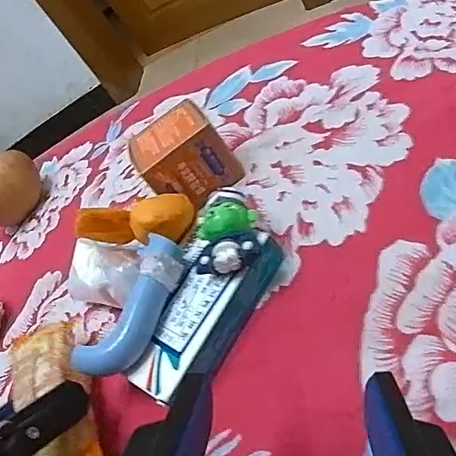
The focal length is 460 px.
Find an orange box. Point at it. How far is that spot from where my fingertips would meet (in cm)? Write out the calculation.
Where the fingertips would meet: at (289, 395), depth: about 12.9 cm
Orange box: at (177, 153), depth: about 24.0 cm
Forward = object depth - fingertip depth = 24.0 - 12.9 = 11.1 cm
Right of the fingertips: about -6.0 cm
Down from the fingertips: about -9.8 cm
Straight-line distance = sqrt(forward^2 + right^2 + down^2) = sqrt(11.1^2 + (-6.0)^2 + (-9.8)^2) = 16.0 cm
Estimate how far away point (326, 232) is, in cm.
22.1
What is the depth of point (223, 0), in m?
1.75
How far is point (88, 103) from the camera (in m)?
1.79
